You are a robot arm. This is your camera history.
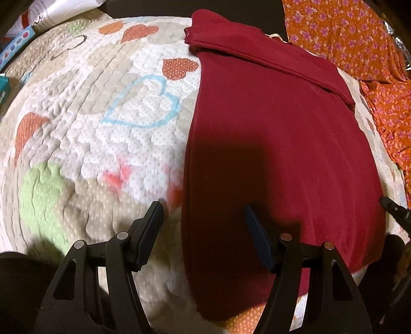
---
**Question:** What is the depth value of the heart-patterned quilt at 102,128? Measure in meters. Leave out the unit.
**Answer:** 0.146

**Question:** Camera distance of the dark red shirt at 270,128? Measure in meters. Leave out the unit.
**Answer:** 0.156

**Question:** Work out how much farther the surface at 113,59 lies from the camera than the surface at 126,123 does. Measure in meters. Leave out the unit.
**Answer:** 0.044

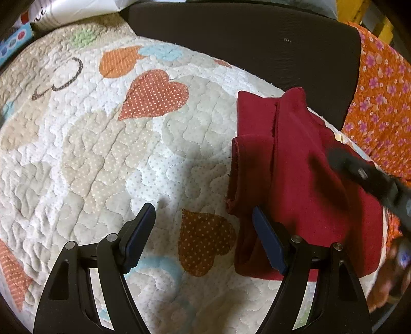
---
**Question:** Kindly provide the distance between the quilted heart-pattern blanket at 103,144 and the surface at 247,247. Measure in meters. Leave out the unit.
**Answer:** 0.178

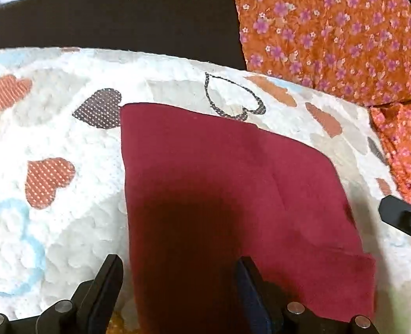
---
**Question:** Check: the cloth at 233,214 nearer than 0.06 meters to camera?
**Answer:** No.

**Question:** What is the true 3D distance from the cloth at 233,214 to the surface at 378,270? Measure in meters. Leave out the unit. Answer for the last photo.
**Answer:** 0.263

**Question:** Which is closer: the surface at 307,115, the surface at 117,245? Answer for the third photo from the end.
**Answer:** surface at 117,245

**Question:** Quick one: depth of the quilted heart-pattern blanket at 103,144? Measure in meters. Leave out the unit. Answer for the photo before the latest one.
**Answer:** 0.144

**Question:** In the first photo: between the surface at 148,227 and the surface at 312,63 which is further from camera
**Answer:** surface at 312,63

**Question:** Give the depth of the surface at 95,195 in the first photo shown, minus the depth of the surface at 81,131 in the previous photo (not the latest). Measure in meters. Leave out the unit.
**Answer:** -0.027

